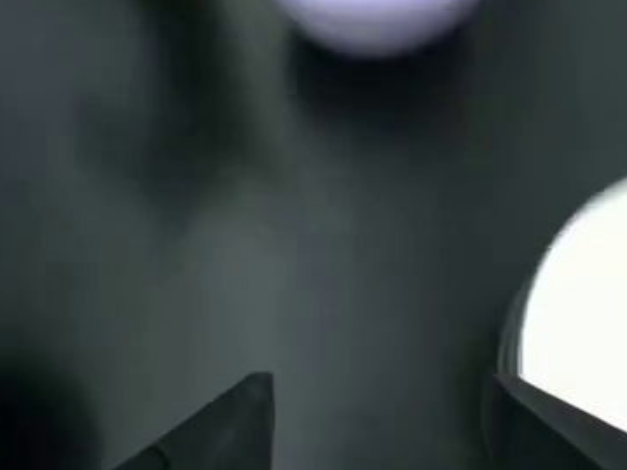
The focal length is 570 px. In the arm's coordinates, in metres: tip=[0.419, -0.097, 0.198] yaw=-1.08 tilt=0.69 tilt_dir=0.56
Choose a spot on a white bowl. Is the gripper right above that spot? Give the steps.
White bowl: at (365, 18)
Going straight down, the gripper lands at: (371, 466)
Gap right in the image ≈ 0.002 m
Gap up in the image ≈ 0.222 m
Image right, in the arm's axes = (cos(yaw), sin(yaw)) = (cos(-1.08), sin(-1.08)) = (0.471, -0.882)
Image up, in the arm's axes = (-sin(yaw), cos(yaw)) = (0.882, 0.471)
Move = gap right · image right + gap up · image up = 0.002 · (0.471, -0.882) + 0.222 · (0.882, 0.471) = (0.197, 0.103) m
New position = tip + move = (0.419, -0.097) + (0.197, 0.103) = (0.616, 0.006) m
Distance to move = √(0.197² + 0.103²) = 0.222 m
Lined up (within 0.02 m)? 0.222 ≥ 0.02, so no
